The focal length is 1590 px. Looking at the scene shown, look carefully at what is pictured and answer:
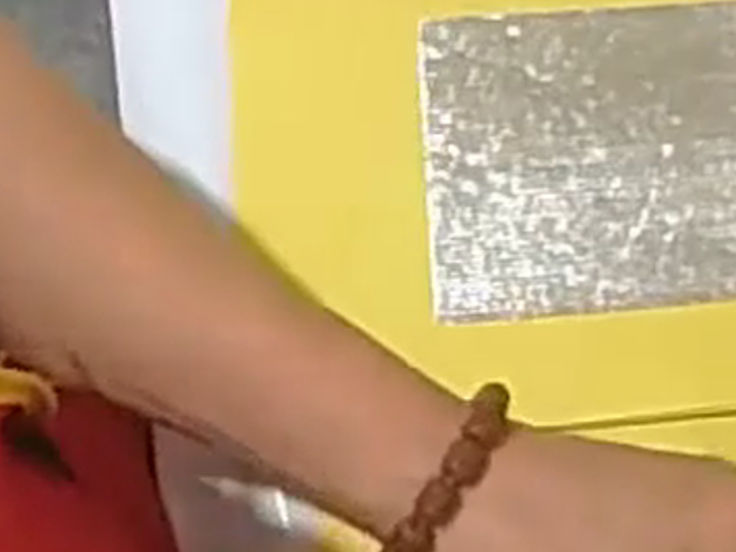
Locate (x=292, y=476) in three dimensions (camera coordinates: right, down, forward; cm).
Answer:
(-1.6, 4.2, 34.3)

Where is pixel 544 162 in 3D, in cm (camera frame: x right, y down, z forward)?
(5.0, -3.2, 44.8)

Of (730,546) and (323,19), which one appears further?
(323,19)

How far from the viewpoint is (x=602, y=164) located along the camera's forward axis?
1.463 feet

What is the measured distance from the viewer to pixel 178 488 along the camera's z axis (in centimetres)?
43.6

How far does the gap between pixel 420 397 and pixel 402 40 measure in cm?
14.7

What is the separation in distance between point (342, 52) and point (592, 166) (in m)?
0.081

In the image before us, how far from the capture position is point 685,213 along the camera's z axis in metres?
0.439

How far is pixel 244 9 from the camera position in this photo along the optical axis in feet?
1.543

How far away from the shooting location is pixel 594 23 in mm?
456

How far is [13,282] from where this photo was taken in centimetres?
33.8

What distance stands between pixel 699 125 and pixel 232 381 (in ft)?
0.564

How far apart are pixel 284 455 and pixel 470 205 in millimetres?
127

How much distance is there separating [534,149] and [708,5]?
67mm

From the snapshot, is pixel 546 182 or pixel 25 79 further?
pixel 546 182

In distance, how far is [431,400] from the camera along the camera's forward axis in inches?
13.78

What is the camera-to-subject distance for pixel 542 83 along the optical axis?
454 mm

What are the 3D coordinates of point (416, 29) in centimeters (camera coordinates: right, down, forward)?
(1.4, -7.2, 46.1)

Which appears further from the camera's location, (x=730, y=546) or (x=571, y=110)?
(x=571, y=110)

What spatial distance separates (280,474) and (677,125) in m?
0.170

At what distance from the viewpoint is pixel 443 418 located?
0.346m
